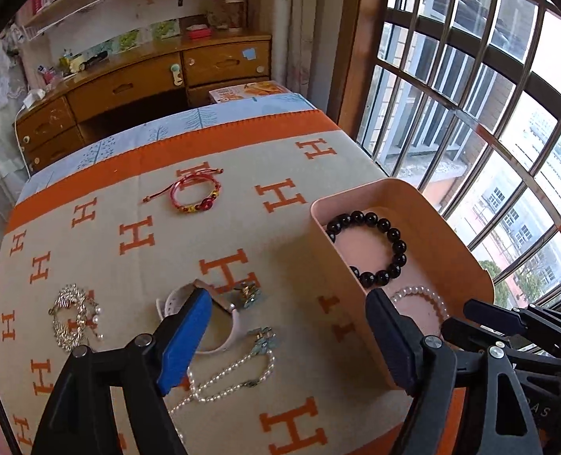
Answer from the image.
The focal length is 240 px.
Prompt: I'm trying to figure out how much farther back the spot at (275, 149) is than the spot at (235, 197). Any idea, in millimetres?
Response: 57 mm.

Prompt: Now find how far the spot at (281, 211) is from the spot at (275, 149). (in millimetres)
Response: 117 mm.

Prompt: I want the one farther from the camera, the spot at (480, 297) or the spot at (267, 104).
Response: The spot at (267, 104).

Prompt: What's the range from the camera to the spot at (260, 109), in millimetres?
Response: 411 mm.

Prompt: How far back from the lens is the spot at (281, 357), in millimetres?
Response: 175 mm.

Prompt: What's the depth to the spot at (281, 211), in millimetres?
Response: 264 mm.

